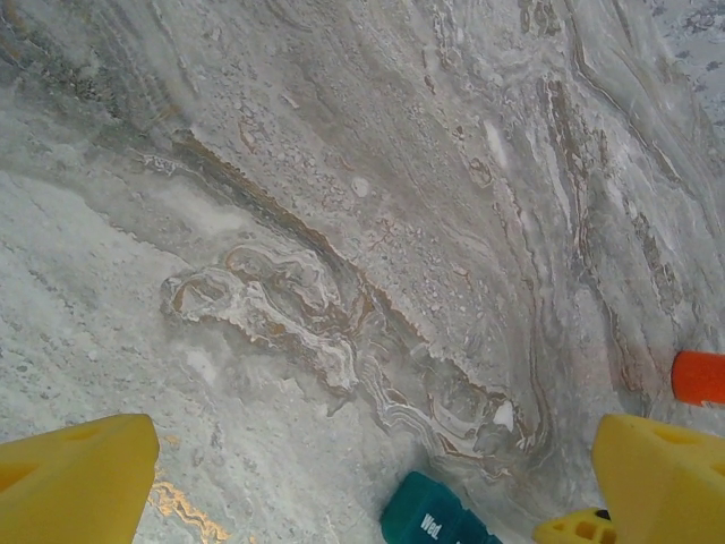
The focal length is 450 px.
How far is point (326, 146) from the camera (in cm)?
22.2
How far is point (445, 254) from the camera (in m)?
0.27
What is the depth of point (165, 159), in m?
0.18
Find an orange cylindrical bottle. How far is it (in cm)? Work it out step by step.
Position in the image: (698, 373)
Opposite edges: (698, 353), (698, 405)
Size in the image = 405 - 353 = 52 px
True size ≈ 5.0 cm
Distance from the camera = focal length * true size / size in the image = 450 * 5.0 / 52 = 43.3 cm
